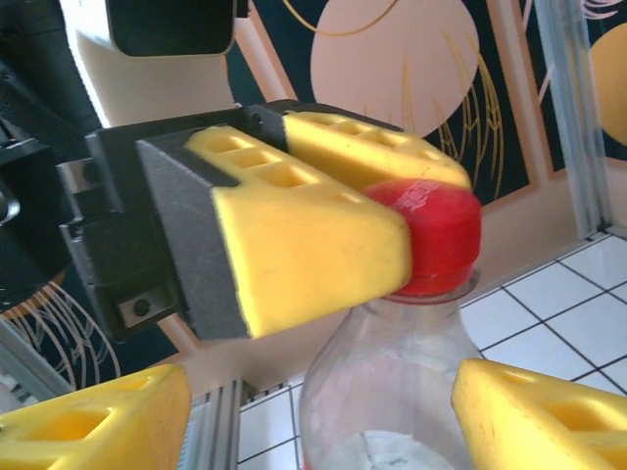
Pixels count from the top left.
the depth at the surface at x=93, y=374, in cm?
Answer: 66.6 cm
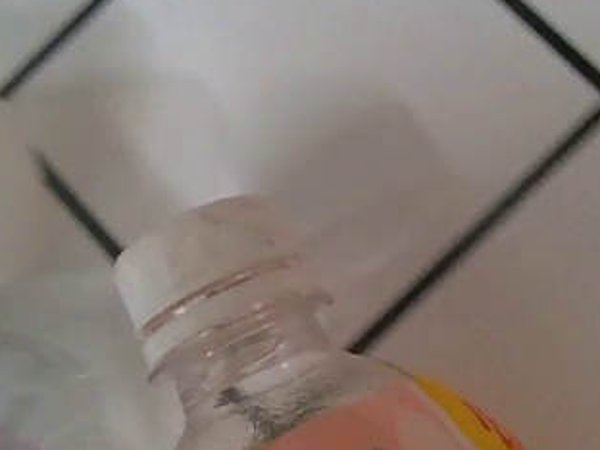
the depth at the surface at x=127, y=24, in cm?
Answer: 18.0 cm
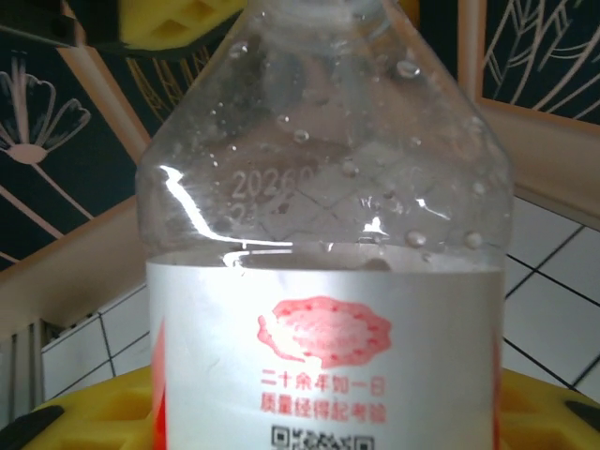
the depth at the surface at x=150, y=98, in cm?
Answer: 57.9 cm
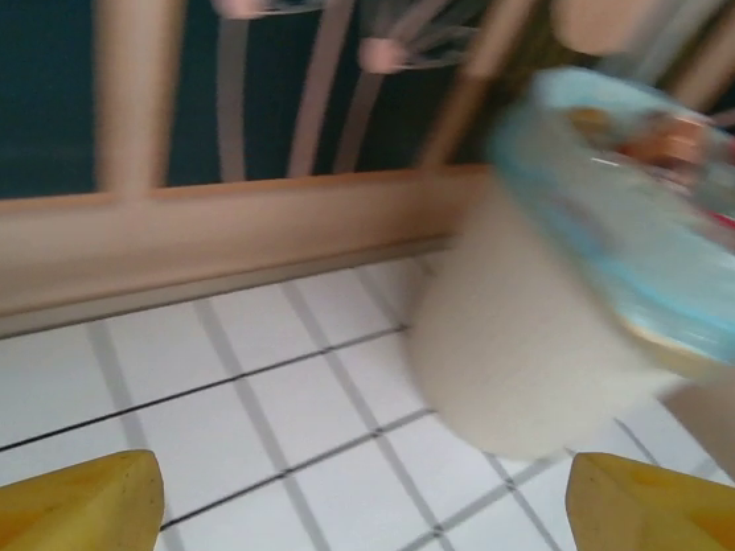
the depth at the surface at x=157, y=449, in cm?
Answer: 41.1 cm
